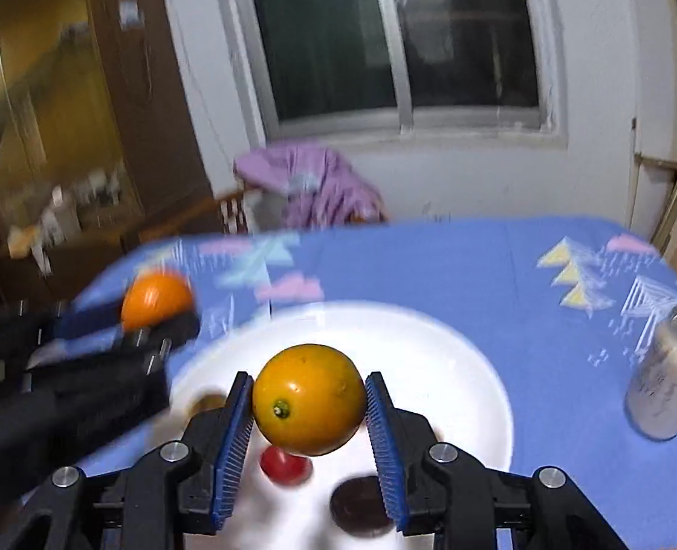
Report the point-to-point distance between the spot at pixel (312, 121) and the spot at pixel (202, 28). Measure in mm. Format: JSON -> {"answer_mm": 588}
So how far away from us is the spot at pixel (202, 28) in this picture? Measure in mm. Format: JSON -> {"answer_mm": 1119}
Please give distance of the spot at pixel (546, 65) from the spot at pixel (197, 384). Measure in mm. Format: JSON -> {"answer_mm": 1428}
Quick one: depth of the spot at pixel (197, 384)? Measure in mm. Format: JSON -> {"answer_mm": 291}
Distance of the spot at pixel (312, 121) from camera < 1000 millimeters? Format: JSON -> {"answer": false}
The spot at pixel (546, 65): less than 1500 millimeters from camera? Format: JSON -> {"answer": true}
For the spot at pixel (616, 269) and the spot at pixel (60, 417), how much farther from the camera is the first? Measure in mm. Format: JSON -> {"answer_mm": 292}
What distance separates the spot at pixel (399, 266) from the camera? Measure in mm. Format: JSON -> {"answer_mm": 454}
